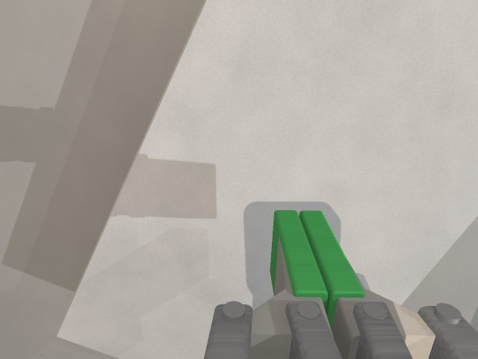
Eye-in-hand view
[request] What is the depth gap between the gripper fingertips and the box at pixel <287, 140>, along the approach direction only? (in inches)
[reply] About 1.5 inches
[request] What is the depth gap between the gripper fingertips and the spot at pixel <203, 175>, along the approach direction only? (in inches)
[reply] About 1.5 inches
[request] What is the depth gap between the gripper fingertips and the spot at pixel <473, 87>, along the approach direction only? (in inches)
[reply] About 1.5 inches
